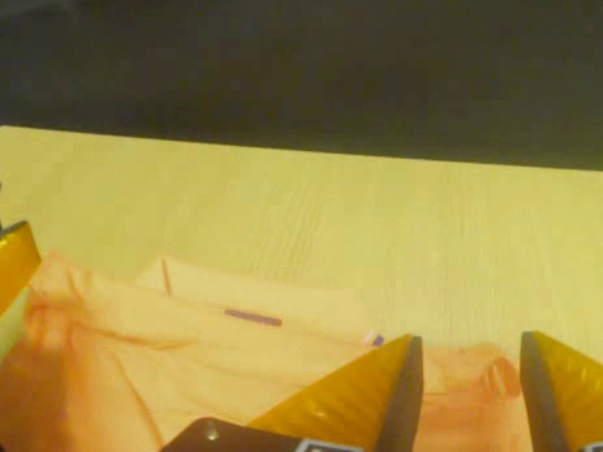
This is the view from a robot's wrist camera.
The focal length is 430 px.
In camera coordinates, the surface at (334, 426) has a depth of 0.098 m.
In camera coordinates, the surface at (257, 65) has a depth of 0.383 m.
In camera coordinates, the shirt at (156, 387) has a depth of 0.235 m.
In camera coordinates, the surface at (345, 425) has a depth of 0.097 m.
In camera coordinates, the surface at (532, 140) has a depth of 0.344 m.
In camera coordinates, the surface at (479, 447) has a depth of 0.176 m.
